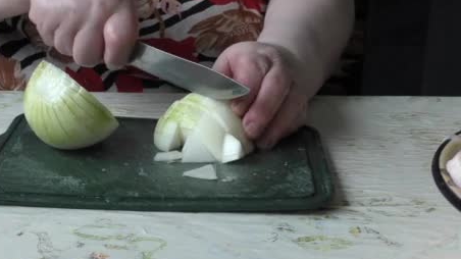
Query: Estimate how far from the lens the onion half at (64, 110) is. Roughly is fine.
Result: 90cm
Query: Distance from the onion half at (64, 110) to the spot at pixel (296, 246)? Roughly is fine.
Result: 25cm
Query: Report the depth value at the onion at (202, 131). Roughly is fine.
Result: 90cm
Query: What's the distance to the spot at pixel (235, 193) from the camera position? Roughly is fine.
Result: 83cm
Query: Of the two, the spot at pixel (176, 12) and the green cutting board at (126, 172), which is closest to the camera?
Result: the green cutting board at (126, 172)
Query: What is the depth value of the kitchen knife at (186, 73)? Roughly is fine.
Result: 92cm
